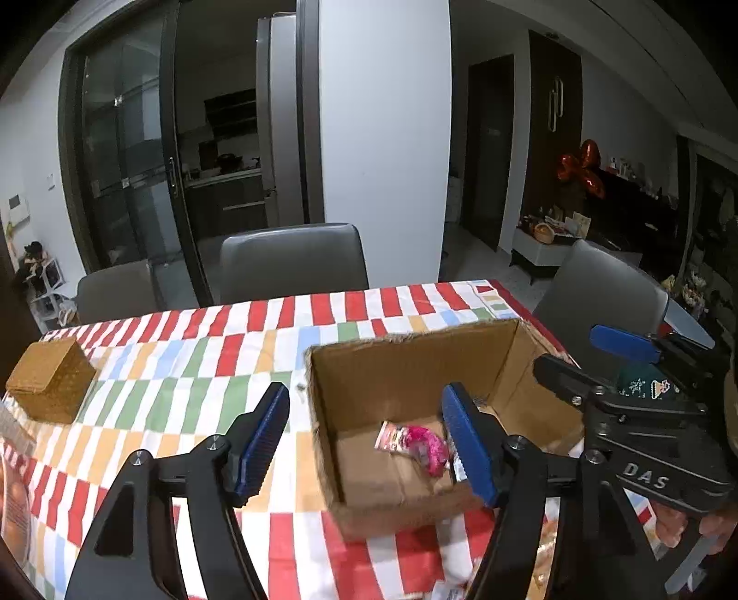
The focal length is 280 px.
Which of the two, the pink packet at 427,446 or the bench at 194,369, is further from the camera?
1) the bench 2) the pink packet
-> 1) the bench
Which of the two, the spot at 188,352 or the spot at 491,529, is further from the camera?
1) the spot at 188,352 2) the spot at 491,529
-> 1) the spot at 188,352
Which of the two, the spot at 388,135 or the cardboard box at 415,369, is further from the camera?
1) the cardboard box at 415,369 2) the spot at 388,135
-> 2) the spot at 388,135
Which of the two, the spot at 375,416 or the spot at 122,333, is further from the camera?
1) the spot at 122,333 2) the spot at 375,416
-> 1) the spot at 122,333
